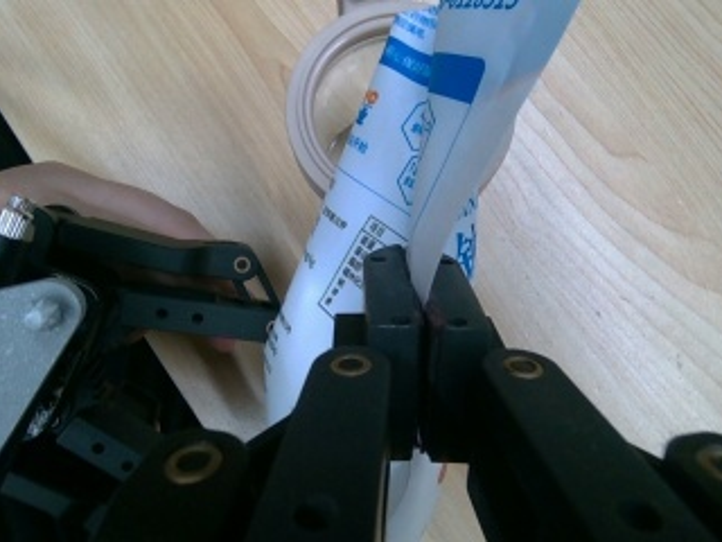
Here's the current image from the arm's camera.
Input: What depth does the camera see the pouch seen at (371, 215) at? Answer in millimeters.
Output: 121 mm
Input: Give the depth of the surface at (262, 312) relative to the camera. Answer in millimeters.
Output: 153 mm
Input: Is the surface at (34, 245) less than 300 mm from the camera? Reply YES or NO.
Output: YES
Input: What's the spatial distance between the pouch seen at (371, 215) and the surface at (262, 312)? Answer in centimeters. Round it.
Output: 5 cm
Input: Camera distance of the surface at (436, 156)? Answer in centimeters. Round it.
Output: 9 cm
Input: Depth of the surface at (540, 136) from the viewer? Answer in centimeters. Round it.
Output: 26 cm
